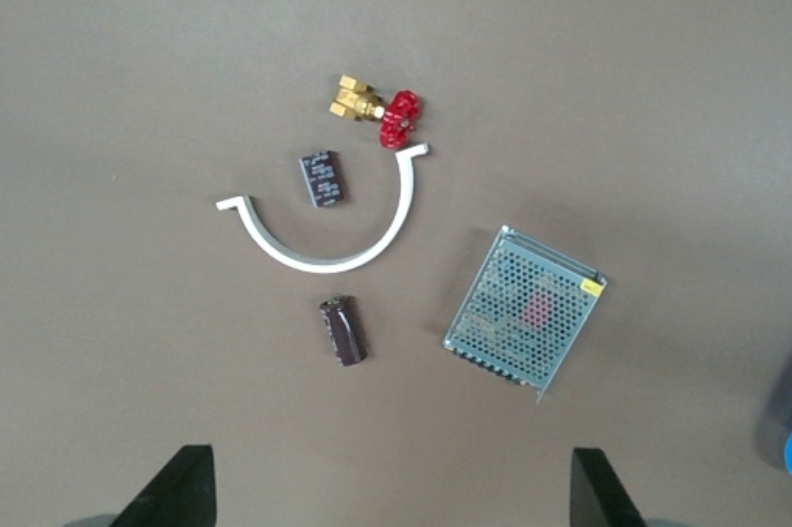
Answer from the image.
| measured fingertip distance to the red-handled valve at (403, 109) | 38.5 centimetres |
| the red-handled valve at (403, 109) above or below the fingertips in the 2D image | above |
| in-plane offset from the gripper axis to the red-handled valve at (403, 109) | 1.3 centimetres to the left and 15.1 centimetres up |
